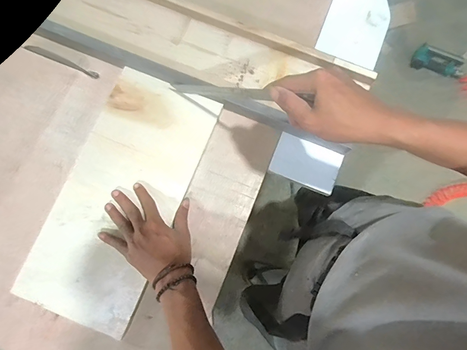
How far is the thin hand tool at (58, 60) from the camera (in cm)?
60.6
